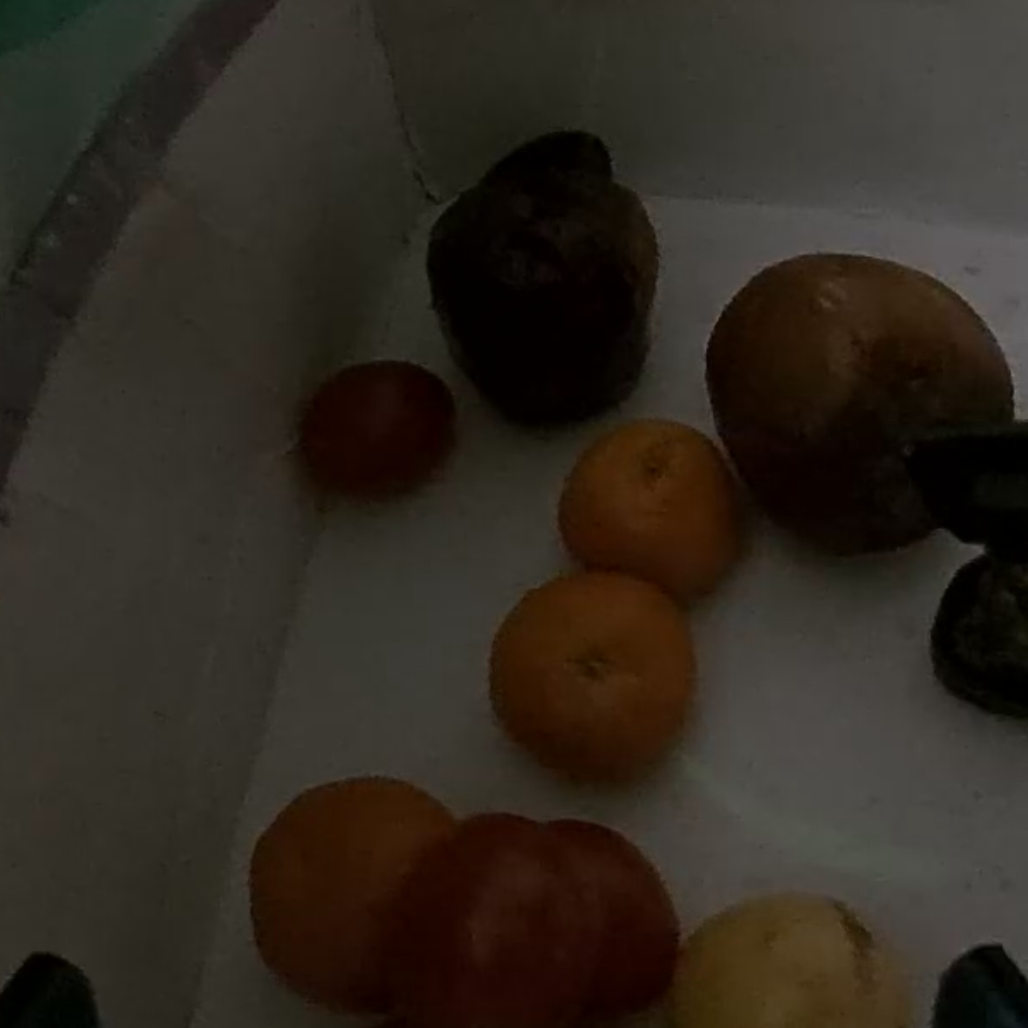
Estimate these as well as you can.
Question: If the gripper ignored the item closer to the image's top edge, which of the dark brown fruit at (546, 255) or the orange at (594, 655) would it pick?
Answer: the orange

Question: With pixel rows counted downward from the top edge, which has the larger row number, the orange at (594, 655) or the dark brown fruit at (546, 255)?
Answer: the orange

